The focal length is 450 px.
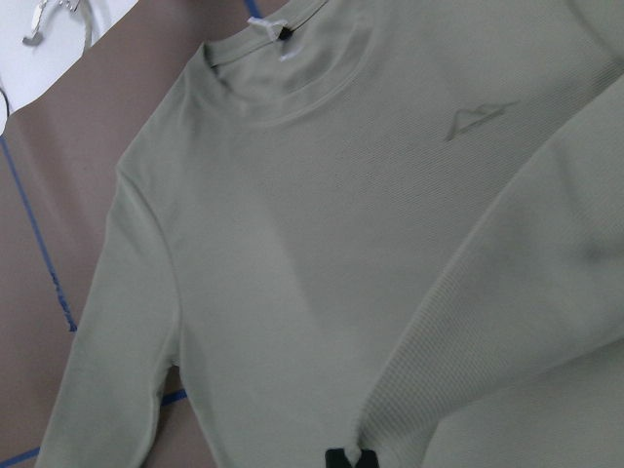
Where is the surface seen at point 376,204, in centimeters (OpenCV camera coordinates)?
(5.4, -2.4, 38.5)

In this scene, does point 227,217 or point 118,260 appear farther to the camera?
point 118,260

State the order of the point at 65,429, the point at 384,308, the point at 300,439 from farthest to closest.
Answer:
1. the point at 65,429
2. the point at 300,439
3. the point at 384,308

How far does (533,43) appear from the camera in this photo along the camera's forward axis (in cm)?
32.8

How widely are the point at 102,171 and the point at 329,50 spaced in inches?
11.80

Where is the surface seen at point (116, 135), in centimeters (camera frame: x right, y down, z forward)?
(-22.2, -11.0, 50.9)

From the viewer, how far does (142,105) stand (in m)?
0.490

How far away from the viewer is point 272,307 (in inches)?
17.11

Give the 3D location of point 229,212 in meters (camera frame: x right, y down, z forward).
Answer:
(-0.083, -0.020, 0.449)

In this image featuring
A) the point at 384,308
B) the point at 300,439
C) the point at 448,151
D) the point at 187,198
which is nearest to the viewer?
the point at 448,151

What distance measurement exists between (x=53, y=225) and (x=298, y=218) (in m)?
0.345

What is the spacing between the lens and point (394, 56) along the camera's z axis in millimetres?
372

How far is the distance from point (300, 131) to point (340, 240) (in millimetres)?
106

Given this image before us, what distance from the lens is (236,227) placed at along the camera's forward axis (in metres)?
0.446

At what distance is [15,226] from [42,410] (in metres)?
0.248

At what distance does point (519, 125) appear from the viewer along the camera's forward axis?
334mm

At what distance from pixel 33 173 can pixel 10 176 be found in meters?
0.049

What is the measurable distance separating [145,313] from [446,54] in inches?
15.91

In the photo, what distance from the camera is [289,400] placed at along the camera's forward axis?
1.410ft

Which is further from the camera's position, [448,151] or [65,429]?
[65,429]

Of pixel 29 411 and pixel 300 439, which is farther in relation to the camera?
pixel 29 411

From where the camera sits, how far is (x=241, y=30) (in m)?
0.432

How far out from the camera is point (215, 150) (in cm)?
45.2
